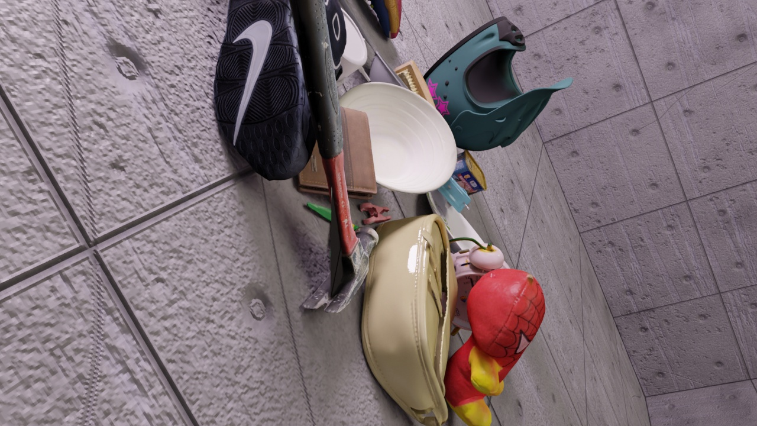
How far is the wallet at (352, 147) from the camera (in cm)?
62.9
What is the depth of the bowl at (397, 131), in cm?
72.9
